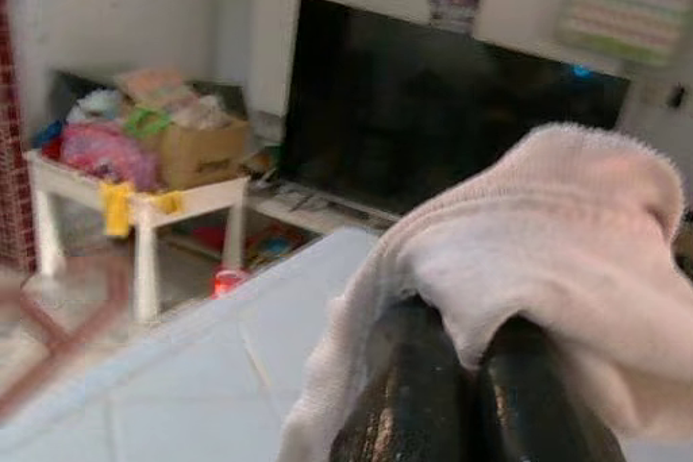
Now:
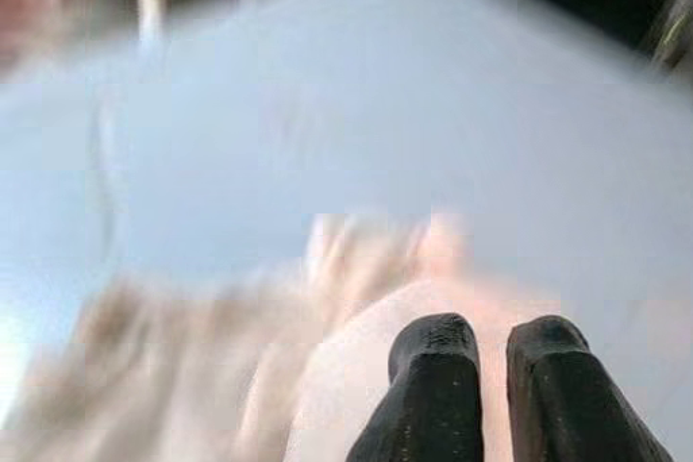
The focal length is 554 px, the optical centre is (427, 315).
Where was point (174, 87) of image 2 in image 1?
[214, 368]
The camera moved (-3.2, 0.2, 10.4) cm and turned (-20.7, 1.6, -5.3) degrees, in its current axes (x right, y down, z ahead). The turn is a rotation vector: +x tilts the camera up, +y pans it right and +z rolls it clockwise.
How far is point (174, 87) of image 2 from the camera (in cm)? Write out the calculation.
Same point in image 1: (214, 368)
Lens distortion: small
Without the rotation = (214, 368) rotated by (20.7, -1.6, 5.3) degrees = (193, 142)
Parallax in y = 142 − 87 = 55 px
Pixels from centre = 142 − 315 = -173 px
Depth = (focal length × move down − pixels from centre × move ahead) ÷ parallax = (554 × 0.2 − (-173) × 10.4) ÷ 55 = (110.8 − (-1799.2)) ÷ 55 = 1910 ÷ 55 = 34.7 cm
